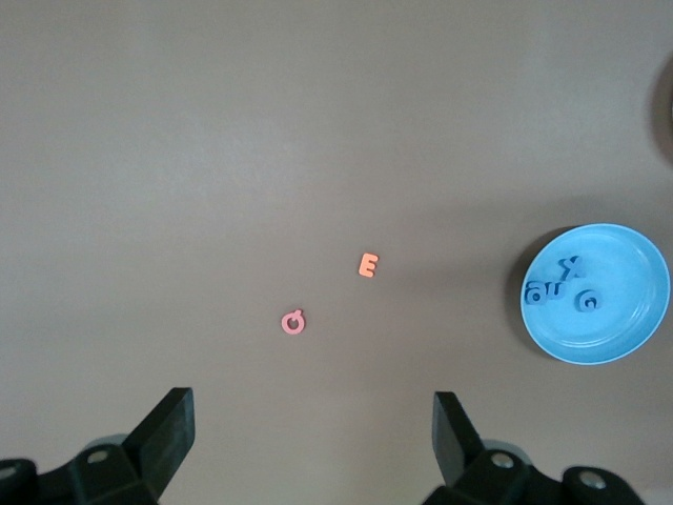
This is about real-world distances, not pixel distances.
the spot at pixel (x=103, y=38) ↔ the spot at pixel (x=453, y=67) distance: 46.9 centimeters
the spot at pixel (x=498, y=324) camera depth: 59.0 centimeters
the spot at pixel (x=498, y=324) distance from the spot at pixel (x=26, y=153): 72.0 centimeters
